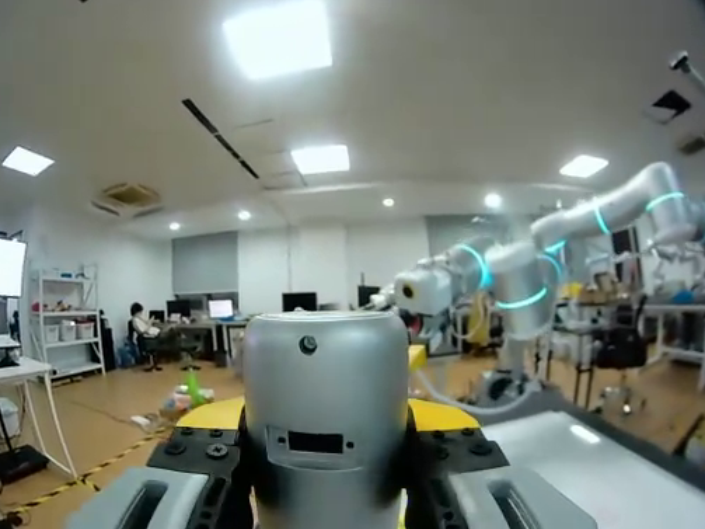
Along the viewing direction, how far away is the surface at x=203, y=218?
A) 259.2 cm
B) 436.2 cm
B) 436.2 cm
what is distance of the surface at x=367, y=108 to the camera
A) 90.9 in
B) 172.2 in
A) 90.9 in
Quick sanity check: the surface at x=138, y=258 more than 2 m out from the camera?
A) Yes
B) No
A) Yes
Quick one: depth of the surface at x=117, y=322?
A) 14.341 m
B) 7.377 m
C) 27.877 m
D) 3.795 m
D) 3.795 m
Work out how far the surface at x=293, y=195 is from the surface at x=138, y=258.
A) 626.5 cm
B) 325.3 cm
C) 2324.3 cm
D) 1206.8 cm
B) 325.3 cm
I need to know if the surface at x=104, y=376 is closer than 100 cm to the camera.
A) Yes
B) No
B) No
